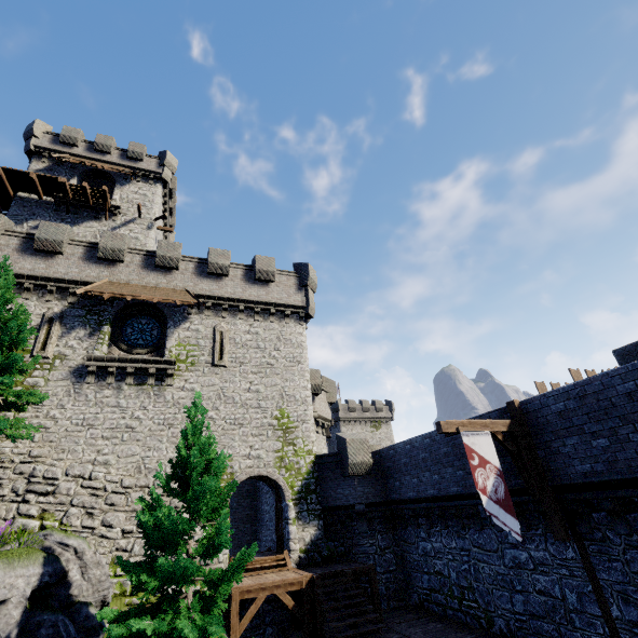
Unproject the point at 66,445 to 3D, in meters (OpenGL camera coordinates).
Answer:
(-11.36, -5.69, -15.04)

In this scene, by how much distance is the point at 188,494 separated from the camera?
28.2ft

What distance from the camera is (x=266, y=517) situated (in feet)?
69.1

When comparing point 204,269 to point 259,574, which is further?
point 204,269

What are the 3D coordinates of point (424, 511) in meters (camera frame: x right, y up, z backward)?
(4.74, -8.69, -15.58)

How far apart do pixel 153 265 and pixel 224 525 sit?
16.5 m

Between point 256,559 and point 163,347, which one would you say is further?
point 163,347

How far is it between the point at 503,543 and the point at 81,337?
814 inches

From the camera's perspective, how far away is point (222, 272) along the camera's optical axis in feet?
71.2

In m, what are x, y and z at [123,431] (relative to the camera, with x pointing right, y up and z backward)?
(-9.36, -5.38, -16.11)

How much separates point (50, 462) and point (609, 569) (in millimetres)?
19952

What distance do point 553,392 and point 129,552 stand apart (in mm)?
16797

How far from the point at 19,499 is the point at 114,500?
11.1 ft

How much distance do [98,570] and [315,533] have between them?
9748 mm

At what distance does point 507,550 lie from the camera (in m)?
12.0

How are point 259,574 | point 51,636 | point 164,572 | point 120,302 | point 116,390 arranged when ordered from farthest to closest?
point 120,302 → point 116,390 → point 259,574 → point 51,636 → point 164,572

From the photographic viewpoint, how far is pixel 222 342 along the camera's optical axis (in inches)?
788

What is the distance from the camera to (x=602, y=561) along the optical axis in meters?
9.49

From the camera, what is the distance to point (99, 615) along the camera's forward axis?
7.29 metres

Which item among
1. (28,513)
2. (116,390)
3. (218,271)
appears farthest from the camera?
(218,271)

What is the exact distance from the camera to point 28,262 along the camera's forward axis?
17892 millimetres

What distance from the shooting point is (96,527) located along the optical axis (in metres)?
13.6

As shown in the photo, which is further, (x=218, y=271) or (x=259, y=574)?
(x=218, y=271)
